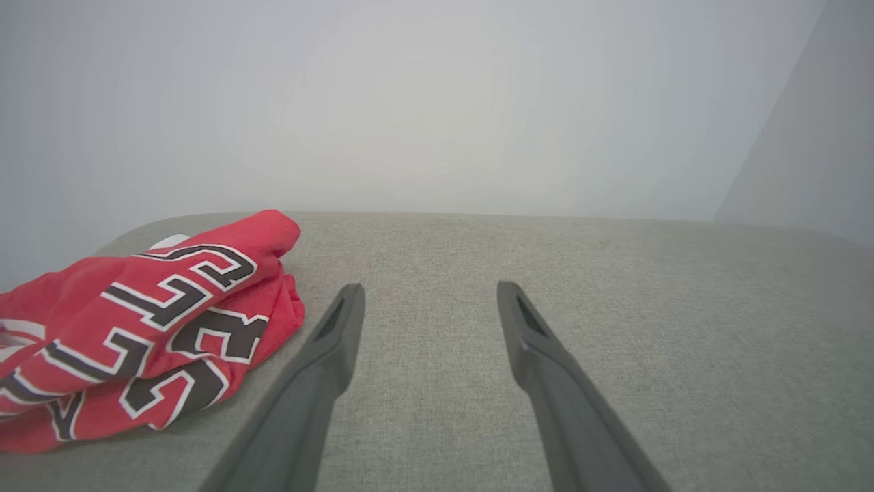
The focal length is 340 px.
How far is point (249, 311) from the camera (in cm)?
20.6
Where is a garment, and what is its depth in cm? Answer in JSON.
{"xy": [136, 329], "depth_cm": 14.8}
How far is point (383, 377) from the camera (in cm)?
20.5
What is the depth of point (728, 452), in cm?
17.1
